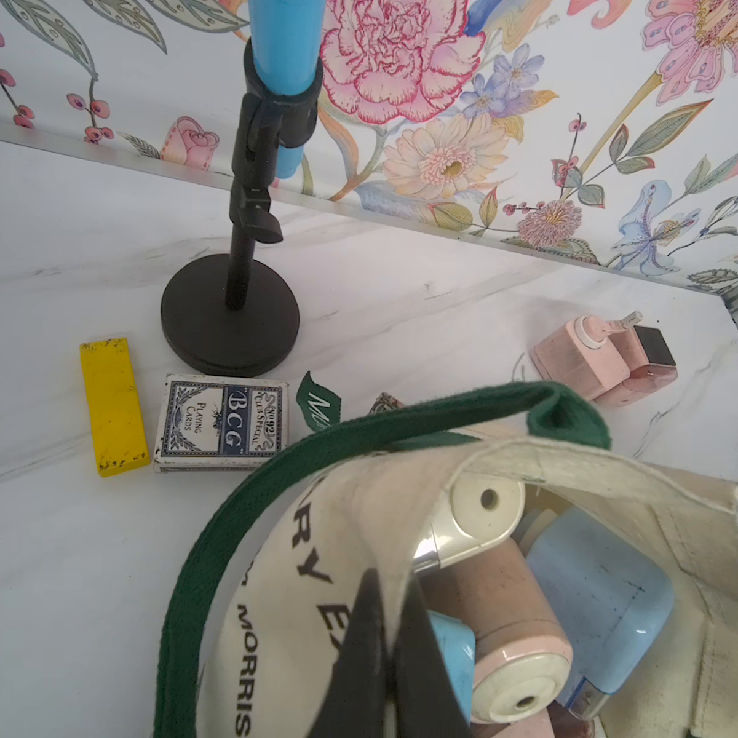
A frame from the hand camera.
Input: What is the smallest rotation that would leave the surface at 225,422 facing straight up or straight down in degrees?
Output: 1°
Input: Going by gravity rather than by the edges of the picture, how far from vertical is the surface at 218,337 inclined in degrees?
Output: 84°
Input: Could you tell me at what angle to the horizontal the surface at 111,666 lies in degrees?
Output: 0°
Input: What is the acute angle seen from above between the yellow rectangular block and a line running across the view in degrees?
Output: 68°
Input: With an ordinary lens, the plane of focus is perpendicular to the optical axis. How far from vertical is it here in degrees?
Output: 58°
